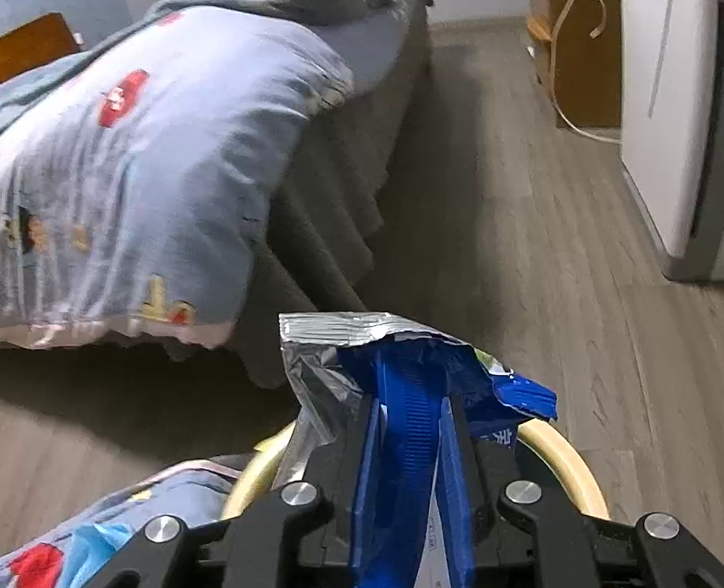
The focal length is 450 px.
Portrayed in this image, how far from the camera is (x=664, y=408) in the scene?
0.493 meters

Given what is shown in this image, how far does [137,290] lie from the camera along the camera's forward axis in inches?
13.66

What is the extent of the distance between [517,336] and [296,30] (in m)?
0.532

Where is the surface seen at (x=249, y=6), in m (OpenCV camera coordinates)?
(-0.155, -0.369, 0.473)

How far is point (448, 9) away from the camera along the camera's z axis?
233.0cm

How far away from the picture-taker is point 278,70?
348mm

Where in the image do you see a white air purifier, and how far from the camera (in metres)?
[712,105], 0.425 metres

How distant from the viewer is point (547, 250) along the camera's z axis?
30.72 inches

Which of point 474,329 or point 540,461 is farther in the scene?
point 474,329

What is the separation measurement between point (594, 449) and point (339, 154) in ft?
1.714

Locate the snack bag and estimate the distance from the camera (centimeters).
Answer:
(394, 524), 10.7 centimeters

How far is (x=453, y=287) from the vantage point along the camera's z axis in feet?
2.543

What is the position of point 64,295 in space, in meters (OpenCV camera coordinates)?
(-0.426, -0.001, 0.529)

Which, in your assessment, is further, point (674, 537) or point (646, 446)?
point (646, 446)

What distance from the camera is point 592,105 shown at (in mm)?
1035

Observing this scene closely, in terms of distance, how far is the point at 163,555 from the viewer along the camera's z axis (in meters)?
0.060

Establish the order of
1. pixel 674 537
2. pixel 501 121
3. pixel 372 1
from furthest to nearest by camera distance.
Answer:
pixel 501 121 → pixel 372 1 → pixel 674 537

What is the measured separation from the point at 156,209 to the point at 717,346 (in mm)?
751

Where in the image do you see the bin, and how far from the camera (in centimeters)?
(568, 461), 24.7 centimeters

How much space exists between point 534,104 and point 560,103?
256 mm
